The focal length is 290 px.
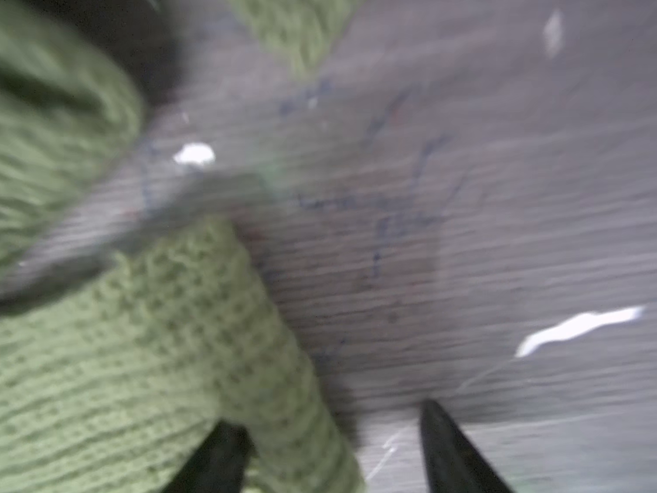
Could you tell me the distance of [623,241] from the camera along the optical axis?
0.072 meters

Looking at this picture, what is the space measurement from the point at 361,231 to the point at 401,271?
0.015m

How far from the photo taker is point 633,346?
0.082m

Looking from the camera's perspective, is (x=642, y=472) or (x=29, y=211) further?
(x=642, y=472)

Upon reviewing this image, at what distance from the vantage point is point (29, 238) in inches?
2.90

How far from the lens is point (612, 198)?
0.224ft

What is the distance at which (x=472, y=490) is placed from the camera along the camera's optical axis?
59mm

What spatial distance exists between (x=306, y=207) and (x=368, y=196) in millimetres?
16

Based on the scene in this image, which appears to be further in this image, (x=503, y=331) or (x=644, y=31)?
(x=503, y=331)

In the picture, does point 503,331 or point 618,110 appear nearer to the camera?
point 618,110

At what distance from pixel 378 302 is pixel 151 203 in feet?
0.205

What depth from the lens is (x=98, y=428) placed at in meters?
0.090

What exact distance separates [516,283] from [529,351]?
0.076 feet

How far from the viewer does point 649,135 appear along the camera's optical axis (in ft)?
0.207

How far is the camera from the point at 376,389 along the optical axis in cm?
9.4

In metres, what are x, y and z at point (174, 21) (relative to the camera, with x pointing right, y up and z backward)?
(-0.031, 0.043, -0.062)

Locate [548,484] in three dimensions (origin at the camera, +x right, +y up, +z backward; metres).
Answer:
(0.082, -0.083, -0.104)

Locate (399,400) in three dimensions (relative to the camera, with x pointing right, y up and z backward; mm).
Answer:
(24, -47, -95)

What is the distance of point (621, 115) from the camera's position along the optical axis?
6.2cm

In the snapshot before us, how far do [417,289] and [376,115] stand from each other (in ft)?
0.144

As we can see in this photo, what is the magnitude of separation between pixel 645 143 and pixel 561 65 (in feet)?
0.091
